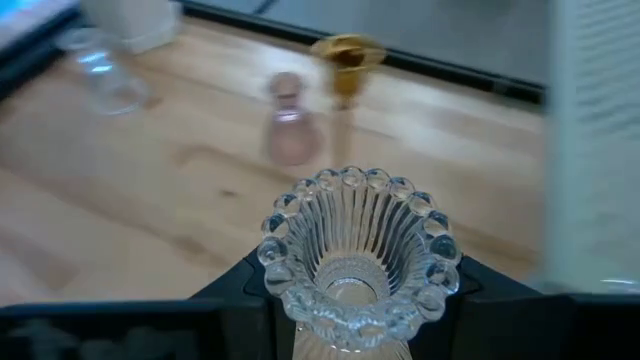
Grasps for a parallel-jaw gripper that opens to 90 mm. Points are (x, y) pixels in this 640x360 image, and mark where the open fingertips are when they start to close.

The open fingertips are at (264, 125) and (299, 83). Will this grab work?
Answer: Yes

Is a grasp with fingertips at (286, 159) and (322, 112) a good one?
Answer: No

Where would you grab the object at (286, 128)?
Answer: [[263, 111], [312, 113]]

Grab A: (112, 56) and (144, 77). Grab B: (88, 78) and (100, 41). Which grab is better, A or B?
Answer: B

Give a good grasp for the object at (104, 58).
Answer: [[59, 68], [129, 49]]

